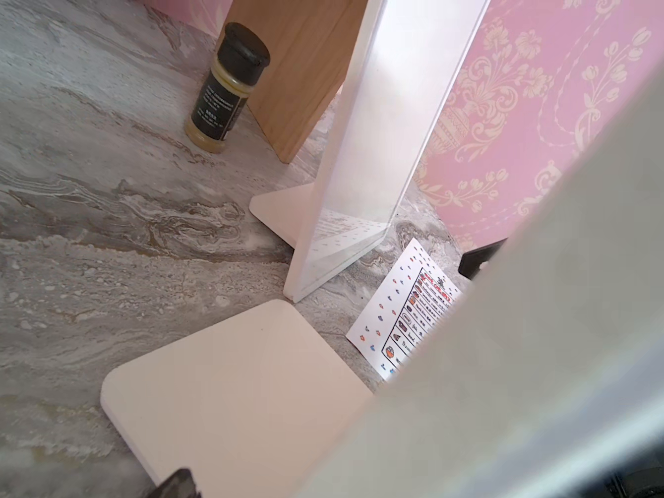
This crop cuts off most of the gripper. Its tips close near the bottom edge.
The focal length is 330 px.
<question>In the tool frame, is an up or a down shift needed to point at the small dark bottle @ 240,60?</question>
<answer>Up.</answer>
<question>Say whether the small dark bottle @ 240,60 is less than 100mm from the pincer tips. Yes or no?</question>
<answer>No.</answer>
